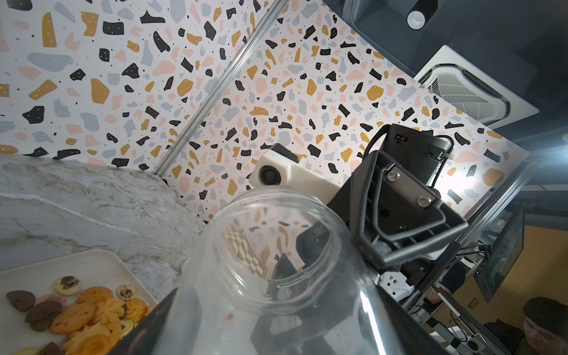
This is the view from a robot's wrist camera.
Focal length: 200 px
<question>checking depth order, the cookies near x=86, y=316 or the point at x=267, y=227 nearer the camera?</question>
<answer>the point at x=267, y=227</answer>
